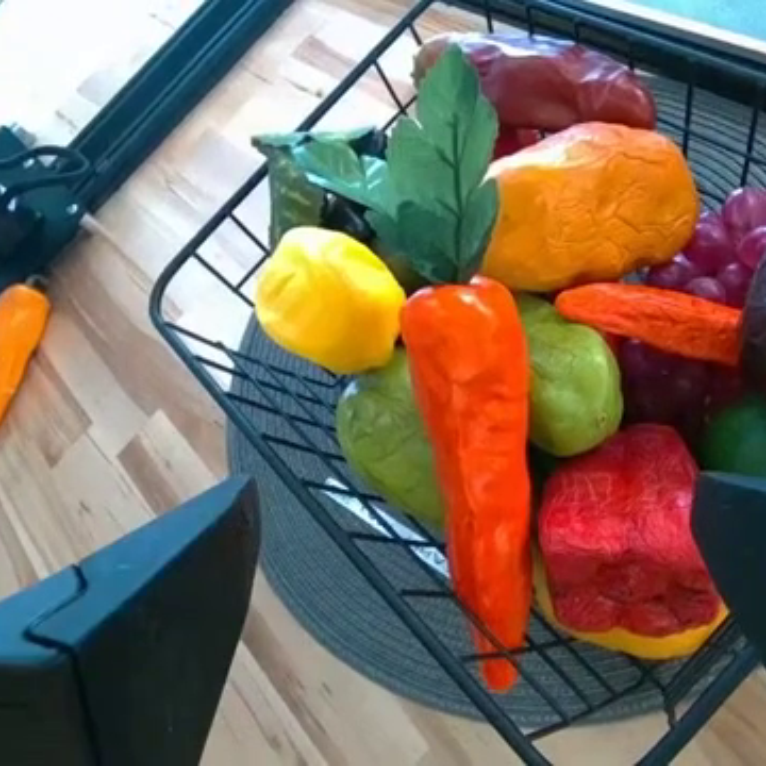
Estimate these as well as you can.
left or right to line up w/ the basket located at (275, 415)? Left.
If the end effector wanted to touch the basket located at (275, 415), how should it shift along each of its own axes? Left 3.8 inches, down 4.3 inches and forward 11.5 inches.
